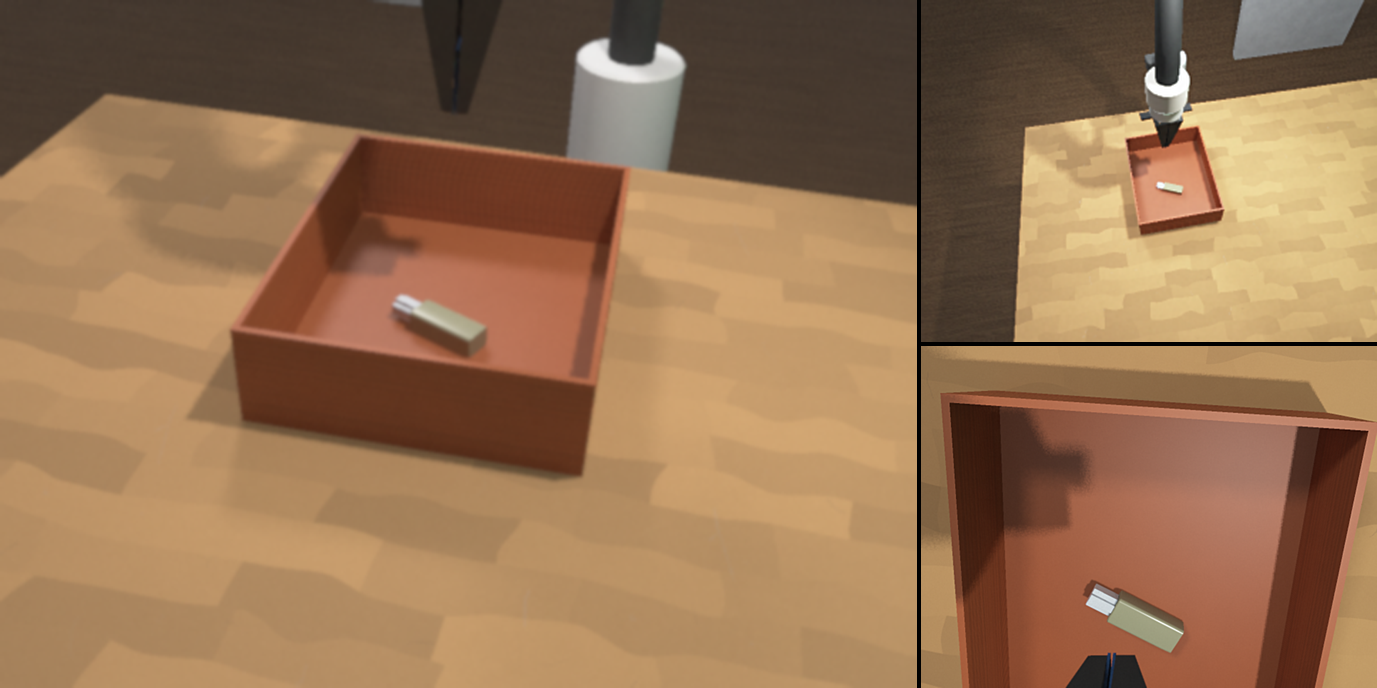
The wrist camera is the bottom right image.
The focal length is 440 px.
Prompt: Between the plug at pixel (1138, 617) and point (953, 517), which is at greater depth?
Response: plug at pixel (1138, 617)

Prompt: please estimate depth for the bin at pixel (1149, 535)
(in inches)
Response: 9.8

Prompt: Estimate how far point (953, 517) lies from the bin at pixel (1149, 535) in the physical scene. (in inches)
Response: 4.1

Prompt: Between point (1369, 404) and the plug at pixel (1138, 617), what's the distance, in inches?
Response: 6.6

